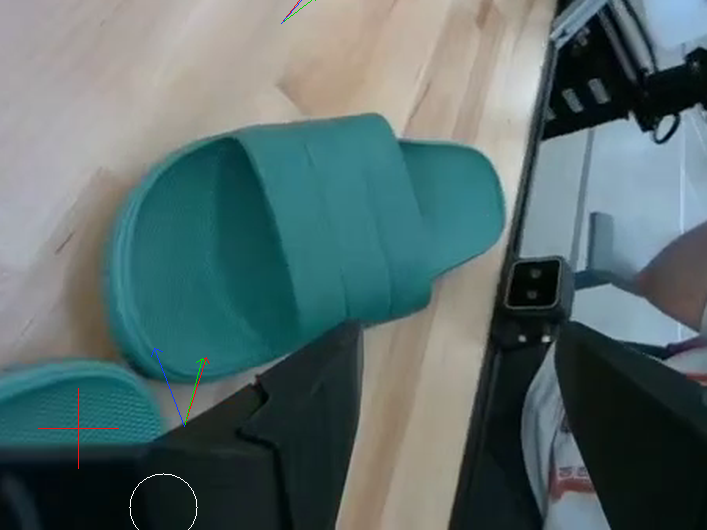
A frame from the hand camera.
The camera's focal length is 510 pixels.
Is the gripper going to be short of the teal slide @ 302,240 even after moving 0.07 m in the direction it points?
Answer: yes
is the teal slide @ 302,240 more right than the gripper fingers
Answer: no
